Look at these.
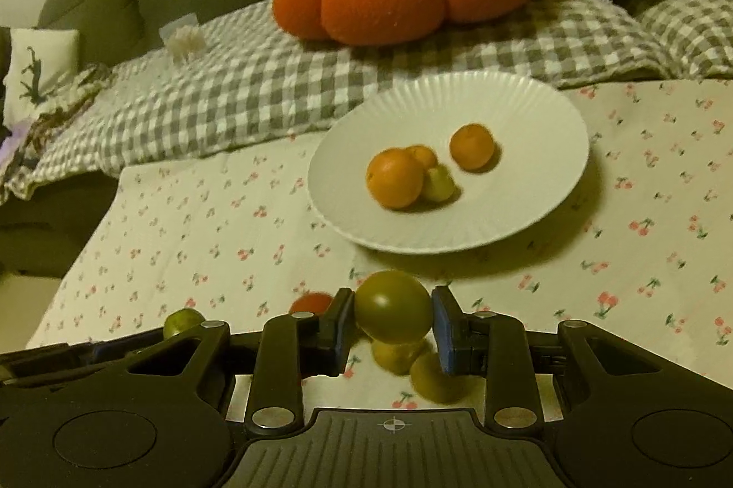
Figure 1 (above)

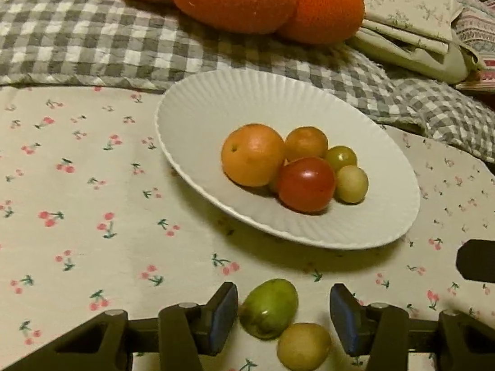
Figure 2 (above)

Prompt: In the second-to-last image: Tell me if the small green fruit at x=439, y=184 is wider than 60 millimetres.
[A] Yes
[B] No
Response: B

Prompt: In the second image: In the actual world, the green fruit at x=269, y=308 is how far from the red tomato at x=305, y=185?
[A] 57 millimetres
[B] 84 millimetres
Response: B

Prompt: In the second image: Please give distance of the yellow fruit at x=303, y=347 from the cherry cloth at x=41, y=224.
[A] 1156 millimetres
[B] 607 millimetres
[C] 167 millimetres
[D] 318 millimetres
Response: C

